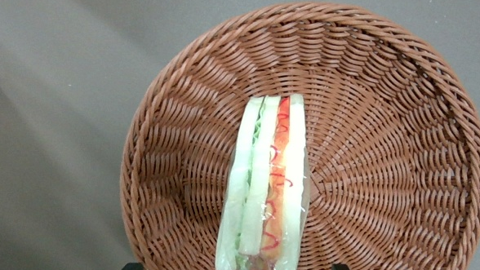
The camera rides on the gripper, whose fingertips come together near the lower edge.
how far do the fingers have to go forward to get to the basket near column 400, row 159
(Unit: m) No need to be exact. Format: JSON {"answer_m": 0.13}
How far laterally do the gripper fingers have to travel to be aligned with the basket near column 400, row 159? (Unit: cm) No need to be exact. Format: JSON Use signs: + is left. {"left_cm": -14}
